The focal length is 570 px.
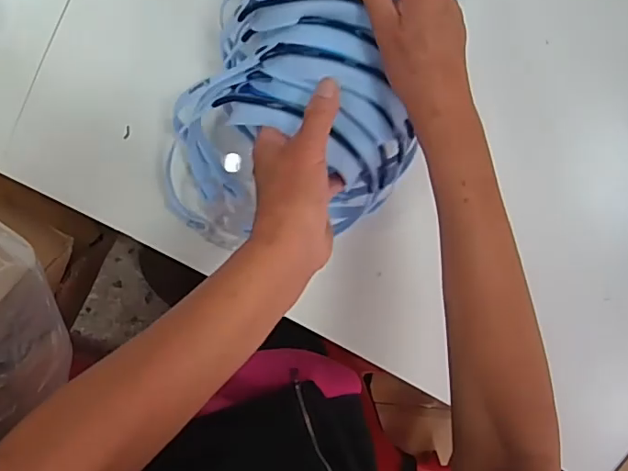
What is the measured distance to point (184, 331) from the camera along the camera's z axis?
12.78 inches

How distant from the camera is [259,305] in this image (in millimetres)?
352

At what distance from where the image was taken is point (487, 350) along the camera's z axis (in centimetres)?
36.7

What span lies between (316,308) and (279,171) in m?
0.251

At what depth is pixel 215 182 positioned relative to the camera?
53.4 centimetres

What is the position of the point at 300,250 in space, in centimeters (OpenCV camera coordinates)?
(-0.9, 1.0, 37.4)

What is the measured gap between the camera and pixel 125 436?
11.51 inches

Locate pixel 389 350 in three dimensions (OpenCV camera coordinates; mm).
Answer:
(85, 121, 608)

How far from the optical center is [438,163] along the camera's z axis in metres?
0.395

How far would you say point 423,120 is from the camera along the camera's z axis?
0.394 meters

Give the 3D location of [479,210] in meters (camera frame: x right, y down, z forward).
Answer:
(0.118, -0.019, 0.387)

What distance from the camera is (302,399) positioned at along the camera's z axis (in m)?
0.578

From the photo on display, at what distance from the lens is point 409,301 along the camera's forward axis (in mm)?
603
